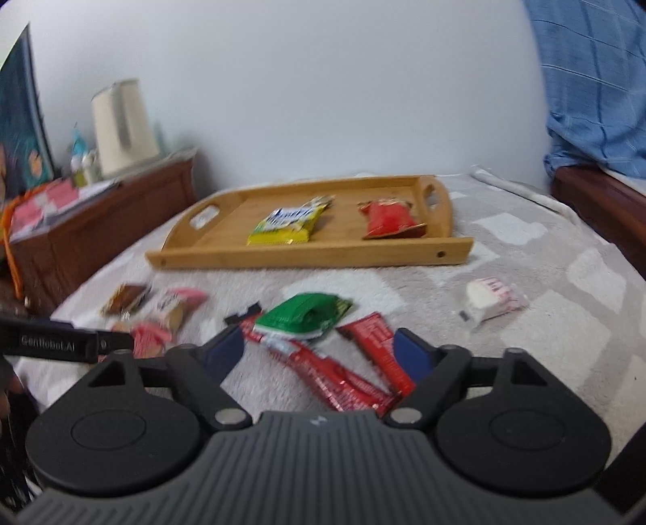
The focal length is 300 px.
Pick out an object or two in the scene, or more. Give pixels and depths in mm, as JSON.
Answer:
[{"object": "wooden tray", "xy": [306, 254], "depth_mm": 295}, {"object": "white packet", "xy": [492, 301], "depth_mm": 198}, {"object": "yellow snack bag", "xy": [289, 224], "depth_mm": 341}, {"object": "red snack bag", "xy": [387, 218], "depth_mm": 292}, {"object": "green packet", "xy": [305, 315], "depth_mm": 214}]

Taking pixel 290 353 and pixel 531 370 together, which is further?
pixel 290 353

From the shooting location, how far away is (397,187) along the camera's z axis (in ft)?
1.574

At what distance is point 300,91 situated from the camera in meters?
0.669

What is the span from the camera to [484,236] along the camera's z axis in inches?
12.27

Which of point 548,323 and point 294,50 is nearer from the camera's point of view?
point 548,323

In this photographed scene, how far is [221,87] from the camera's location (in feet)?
2.311

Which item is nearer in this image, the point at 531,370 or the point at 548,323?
the point at 531,370

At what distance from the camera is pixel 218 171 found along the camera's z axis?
841 mm

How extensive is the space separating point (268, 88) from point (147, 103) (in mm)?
448

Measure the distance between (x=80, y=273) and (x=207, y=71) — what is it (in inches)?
24.43

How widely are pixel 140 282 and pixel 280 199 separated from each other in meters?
0.268

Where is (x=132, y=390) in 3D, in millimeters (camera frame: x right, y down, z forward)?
(-46, 32, 58)

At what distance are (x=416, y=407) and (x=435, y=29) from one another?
74.7cm

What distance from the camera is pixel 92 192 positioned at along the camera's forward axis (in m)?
0.525

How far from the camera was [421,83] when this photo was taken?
0.583 meters

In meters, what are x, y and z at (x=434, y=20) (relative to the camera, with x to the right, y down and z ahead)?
(0.258, -0.540, 0.488)

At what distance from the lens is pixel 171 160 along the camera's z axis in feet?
2.281
